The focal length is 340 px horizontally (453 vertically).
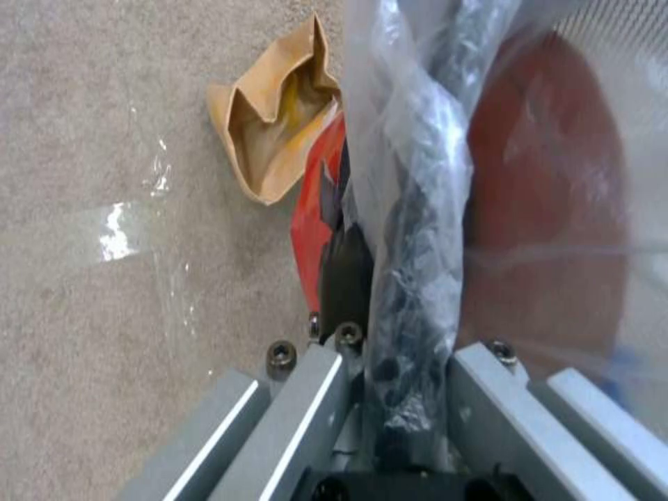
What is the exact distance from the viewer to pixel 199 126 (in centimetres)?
37.2

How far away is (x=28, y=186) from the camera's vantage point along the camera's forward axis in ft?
1.06

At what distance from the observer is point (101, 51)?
345 mm

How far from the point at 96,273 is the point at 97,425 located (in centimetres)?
11.3

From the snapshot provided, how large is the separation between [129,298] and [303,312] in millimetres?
182

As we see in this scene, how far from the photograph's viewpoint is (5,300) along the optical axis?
31.3cm

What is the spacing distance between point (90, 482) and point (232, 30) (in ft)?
1.26

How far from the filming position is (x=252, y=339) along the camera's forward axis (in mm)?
381

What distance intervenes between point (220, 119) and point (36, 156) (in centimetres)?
18.3

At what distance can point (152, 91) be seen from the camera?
0.36 m

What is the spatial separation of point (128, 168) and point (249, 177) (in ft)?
0.40

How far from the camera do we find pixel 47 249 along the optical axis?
0.33 meters

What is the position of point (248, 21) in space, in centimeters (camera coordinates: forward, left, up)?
(39.2, 9.9, 19.7)

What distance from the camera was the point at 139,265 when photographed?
349mm

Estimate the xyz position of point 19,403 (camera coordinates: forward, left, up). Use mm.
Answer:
(314, 293, -110)

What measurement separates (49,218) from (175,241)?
0.376ft

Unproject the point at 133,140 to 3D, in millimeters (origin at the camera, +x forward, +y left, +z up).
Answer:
(351, 208, 84)

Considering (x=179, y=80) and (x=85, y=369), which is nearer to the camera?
(x=85, y=369)

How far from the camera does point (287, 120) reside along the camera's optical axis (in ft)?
1.25
